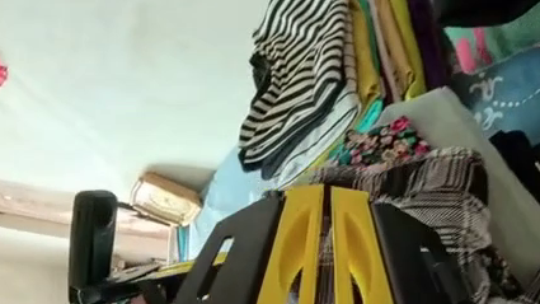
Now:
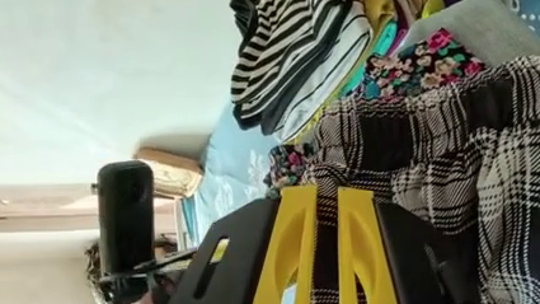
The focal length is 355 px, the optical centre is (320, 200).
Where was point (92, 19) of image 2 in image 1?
[124, 47]
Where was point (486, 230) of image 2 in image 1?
hidden
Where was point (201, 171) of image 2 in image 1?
[200, 203]
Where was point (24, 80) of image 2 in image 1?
[51, 89]
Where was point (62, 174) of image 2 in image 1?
[67, 183]
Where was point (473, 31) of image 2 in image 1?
[425, 120]
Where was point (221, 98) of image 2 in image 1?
[229, 141]
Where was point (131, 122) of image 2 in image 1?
[142, 147]
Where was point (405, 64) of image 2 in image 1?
[372, 140]
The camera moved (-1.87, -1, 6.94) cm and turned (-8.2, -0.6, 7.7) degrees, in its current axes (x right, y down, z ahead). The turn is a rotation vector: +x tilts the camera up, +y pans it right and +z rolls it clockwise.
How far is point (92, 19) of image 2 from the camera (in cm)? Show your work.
Match in image 1: (124, 47)
Lens distortion: too large to triangulate
Depth ≈ 76.9 cm
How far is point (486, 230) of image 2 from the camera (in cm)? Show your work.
Match in image 1: hidden, so can't triangulate
Depth ≈ 15.8 cm
